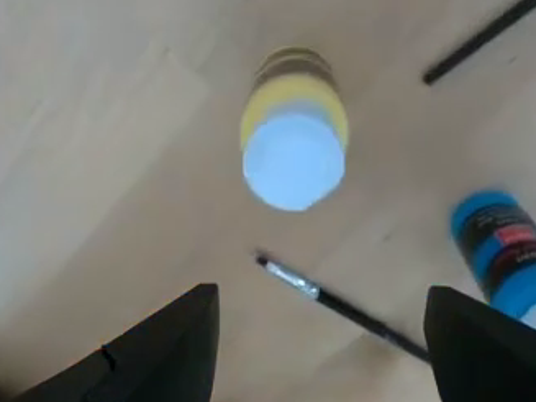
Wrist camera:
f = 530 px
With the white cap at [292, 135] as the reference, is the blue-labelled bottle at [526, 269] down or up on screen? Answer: Down
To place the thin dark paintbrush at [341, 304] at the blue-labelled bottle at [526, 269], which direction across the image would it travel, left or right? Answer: Right
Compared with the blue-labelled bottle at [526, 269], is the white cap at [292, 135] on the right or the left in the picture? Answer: Left
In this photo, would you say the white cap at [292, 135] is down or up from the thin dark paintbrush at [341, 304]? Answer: Up
